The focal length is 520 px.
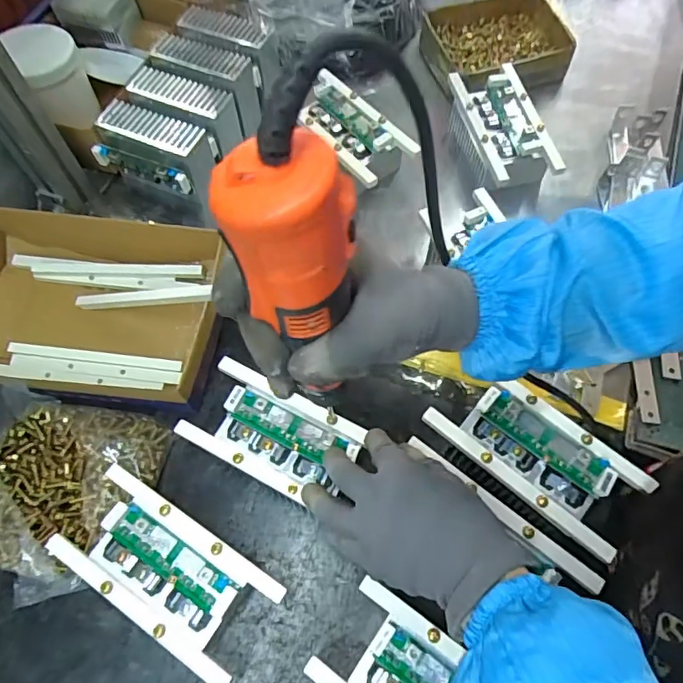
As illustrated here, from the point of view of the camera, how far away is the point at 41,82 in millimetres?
574

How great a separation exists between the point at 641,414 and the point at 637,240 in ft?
0.895

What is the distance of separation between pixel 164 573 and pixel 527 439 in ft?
1.038

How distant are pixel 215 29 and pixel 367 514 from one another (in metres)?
0.598

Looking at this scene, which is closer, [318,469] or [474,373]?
[474,373]

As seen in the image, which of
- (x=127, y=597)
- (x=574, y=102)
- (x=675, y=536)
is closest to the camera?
(x=675, y=536)

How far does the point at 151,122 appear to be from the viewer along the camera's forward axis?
58.1 centimetres

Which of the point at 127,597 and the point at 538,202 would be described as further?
the point at 538,202

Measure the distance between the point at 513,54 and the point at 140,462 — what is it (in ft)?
2.326

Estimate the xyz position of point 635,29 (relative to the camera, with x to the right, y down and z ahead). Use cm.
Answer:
(45.4, -48.1, 80.7)

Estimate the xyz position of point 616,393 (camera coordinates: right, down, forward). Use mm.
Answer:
(278, 53, 529)

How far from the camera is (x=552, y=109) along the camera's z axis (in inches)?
27.81

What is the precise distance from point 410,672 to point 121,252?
0.476 m

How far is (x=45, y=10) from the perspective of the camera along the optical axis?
662 mm

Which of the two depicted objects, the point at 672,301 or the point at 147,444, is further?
the point at 147,444

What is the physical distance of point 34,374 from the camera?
51.9 centimetres

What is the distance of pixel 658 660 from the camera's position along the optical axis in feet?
1.085

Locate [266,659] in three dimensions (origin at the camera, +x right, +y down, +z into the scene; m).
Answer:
(-0.062, 0.263, 0.433)

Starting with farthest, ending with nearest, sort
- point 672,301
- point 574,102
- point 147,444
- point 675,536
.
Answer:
point 574,102, point 147,444, point 675,536, point 672,301

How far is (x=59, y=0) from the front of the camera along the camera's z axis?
2.119ft

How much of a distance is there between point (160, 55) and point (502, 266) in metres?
0.536

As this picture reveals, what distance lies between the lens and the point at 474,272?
0.312m

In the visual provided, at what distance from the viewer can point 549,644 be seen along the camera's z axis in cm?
26.8
